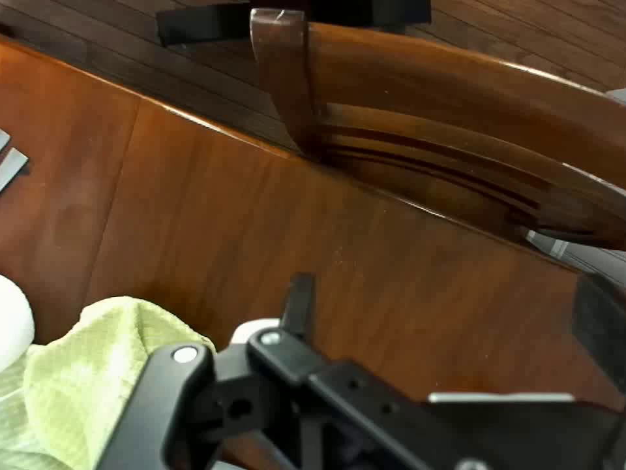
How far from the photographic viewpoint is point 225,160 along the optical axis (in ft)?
1.734

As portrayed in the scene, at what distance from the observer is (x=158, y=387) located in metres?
0.100

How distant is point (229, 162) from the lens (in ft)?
1.734

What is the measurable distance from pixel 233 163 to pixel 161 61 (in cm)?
94.4

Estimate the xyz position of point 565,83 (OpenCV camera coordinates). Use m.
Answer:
(0.175, -0.105, 0.318)

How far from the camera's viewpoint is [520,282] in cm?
53.3

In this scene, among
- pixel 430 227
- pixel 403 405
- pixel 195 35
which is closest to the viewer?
pixel 403 405

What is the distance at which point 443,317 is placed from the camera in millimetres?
551

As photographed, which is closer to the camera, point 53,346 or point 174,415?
point 174,415

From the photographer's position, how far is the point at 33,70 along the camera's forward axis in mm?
523

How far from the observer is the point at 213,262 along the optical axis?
556mm

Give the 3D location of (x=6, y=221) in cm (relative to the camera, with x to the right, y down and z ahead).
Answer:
(-33.7, -1.5, 56.3)

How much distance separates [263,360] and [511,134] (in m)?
0.344

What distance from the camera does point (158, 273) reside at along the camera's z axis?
56.4 cm

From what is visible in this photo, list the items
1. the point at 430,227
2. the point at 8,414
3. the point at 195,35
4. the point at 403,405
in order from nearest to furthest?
the point at 403,405 < the point at 430,227 < the point at 8,414 < the point at 195,35

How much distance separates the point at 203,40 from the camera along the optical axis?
1.225m

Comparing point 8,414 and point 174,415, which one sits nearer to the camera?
point 174,415

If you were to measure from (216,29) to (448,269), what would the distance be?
0.933m

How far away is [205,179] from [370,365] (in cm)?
28.8

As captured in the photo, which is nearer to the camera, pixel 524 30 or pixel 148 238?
pixel 148 238

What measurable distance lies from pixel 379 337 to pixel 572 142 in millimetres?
306

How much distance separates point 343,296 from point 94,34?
1.150 meters

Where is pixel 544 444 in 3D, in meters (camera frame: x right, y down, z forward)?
(0.041, 0.037, 0.081)
